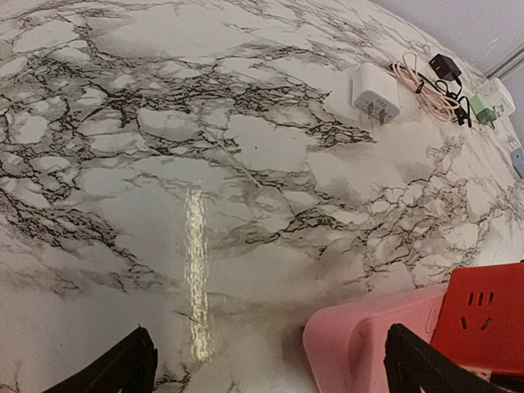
If a ripple spread out evenly in all directions from the camera, which object would it pass second, the black adapter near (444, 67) or the white charger plug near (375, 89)?
Options: the white charger plug | the black adapter
-> the black adapter
If the black adapter and the white charger plug swapped places, would the black adapter look smaller to the camera afterward?
Options: yes | no
-> no
If the next step is backing off from the white charger plug, which way, left or right in the camera image, should the gripper head?
Options: right | left
-> left
If the white charger plug were pushed farther away from the gripper in the camera view, which side of the gripper would it end up on, left or right?
Options: right | left
-> right
In standard image coordinates, is the x value of the black adapter less than half the image width?
Options: no | yes
-> no
To centre the black adapter in a zoomed-in view, which direction should the view window pan, right or left?
Options: left | right
-> right
